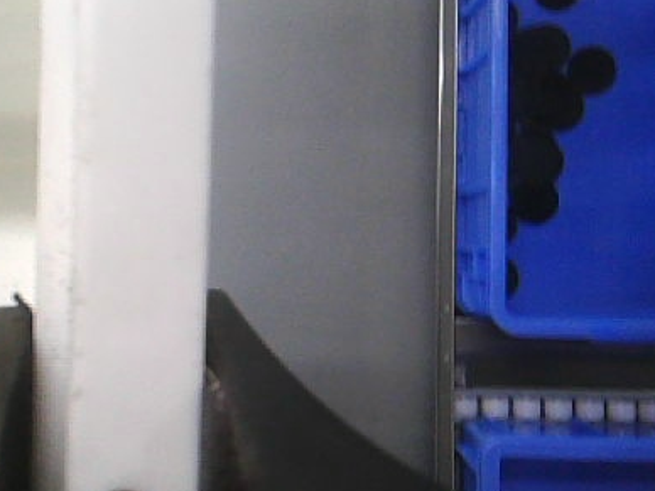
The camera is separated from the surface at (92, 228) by 9 cm.
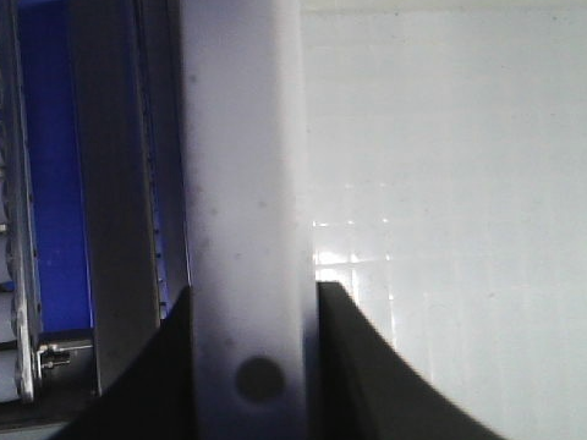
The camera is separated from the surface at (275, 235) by 9 cm.
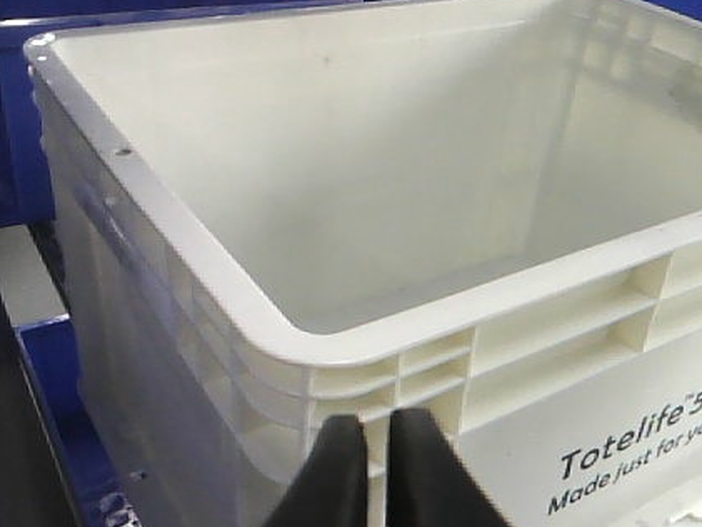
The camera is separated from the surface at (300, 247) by 54 cm.
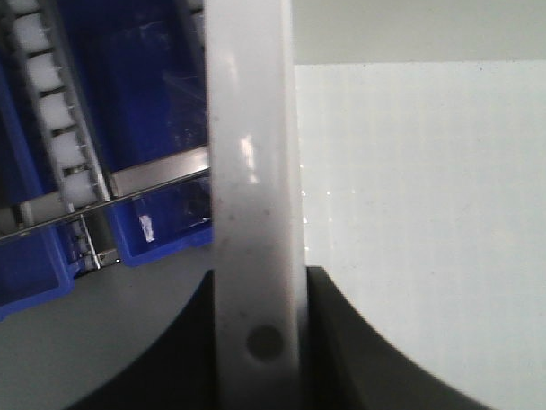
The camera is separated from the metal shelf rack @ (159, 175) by 42 cm.
